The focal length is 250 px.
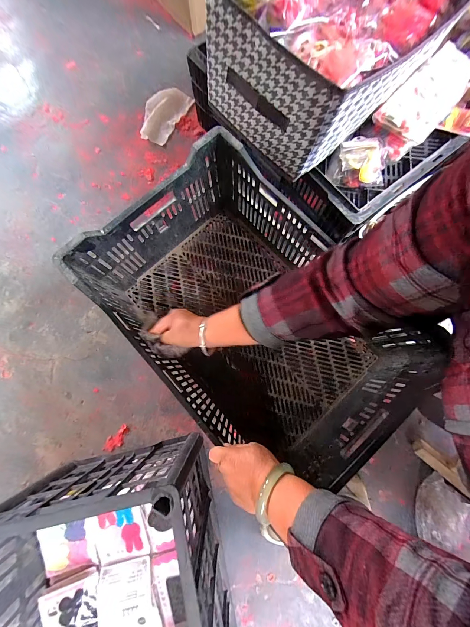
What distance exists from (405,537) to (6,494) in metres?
0.779

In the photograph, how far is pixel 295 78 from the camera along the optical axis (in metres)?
0.374

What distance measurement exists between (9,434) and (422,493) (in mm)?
968

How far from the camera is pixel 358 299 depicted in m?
0.262

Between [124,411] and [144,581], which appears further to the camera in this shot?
[124,411]

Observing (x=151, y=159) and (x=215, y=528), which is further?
(x=151, y=159)

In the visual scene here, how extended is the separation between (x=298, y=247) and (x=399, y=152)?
0.265m

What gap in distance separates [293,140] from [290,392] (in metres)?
0.527

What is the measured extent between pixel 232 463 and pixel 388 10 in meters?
0.736

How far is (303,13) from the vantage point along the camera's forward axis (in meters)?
0.385

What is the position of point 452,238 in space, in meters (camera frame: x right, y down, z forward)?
(0.150, -0.052, 0.171)

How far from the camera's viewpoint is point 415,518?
55.1 cm

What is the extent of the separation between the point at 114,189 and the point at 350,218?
650 millimetres

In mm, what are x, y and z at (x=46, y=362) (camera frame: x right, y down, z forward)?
(-476, 123, 625)

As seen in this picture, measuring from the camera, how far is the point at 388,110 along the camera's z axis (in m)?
0.461

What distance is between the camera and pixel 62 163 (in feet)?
2.474

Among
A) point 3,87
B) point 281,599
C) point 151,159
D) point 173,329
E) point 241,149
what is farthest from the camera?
point 3,87

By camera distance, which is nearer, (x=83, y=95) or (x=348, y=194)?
(x=348, y=194)

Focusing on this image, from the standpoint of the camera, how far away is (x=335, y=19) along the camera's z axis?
1.285ft

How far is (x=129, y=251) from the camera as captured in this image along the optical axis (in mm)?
548

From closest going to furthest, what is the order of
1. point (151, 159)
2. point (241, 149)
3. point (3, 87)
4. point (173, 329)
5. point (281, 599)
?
point (173, 329)
point (241, 149)
point (281, 599)
point (151, 159)
point (3, 87)

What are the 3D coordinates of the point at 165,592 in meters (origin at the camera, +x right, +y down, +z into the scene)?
(-0.126, 0.501, 0.446)

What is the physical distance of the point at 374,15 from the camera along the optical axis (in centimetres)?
39.3
